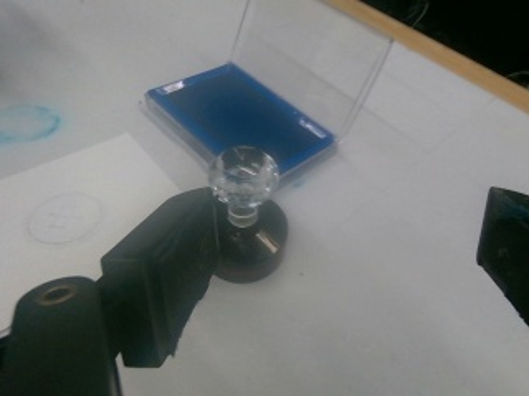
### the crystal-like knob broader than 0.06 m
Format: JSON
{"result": false}

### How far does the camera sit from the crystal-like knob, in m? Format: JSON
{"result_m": 0.173}

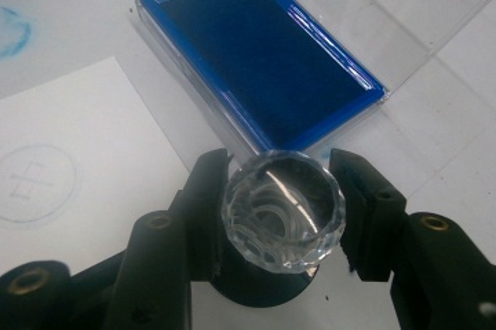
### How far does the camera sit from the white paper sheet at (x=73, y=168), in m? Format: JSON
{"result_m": 0.146}

